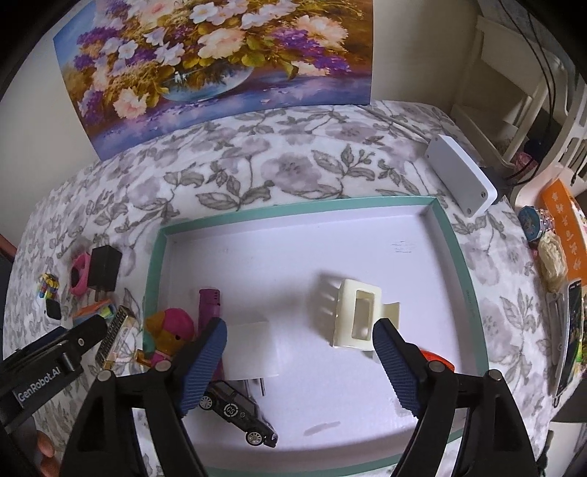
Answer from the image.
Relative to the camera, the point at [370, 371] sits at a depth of 6.4 in.
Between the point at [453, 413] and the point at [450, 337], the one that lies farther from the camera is the point at [450, 337].
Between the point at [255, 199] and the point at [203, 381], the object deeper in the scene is the point at [255, 199].
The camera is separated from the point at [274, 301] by 7.7 in.
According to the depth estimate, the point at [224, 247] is 8.6 in from the camera.
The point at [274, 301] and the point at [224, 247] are 3.0 in apart.
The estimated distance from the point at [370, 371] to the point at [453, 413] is 5.1 in.
